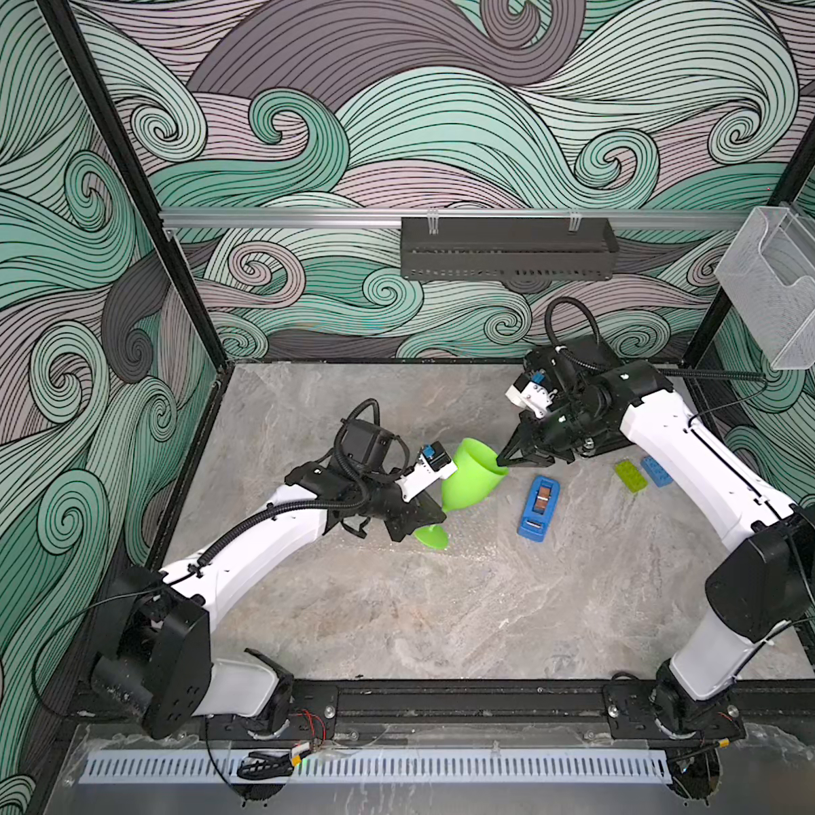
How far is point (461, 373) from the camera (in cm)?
122.4
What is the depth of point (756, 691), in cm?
77.6
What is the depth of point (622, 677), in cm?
76.5
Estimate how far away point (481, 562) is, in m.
0.906
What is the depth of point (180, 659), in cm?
40.5
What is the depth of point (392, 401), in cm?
115.9
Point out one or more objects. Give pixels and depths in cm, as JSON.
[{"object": "blue tape dispenser", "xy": [540, 504], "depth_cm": 93.6}, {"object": "white slotted cable duct", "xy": [487, 765], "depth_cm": 71.1}, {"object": "black base rail", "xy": [295, 703], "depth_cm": 75.0}]
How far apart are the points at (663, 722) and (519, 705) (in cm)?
20.5
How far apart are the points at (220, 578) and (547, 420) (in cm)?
45.8
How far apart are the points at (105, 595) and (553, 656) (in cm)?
76.6
